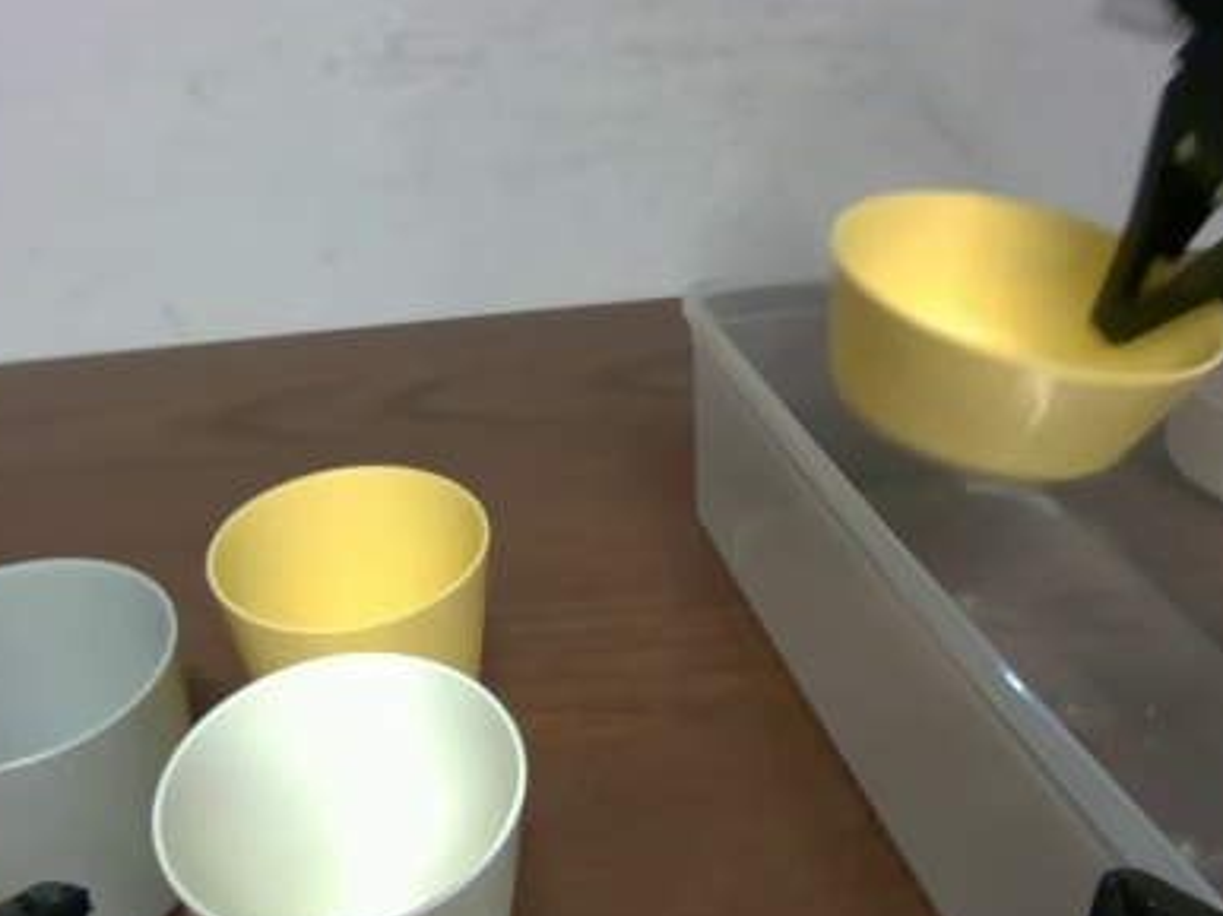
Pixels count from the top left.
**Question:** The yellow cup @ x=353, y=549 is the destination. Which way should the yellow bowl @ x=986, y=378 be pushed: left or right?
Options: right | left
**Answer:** left

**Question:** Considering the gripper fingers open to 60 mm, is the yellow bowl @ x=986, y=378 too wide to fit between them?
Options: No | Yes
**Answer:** Yes

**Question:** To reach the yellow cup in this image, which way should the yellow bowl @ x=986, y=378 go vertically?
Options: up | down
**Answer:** down

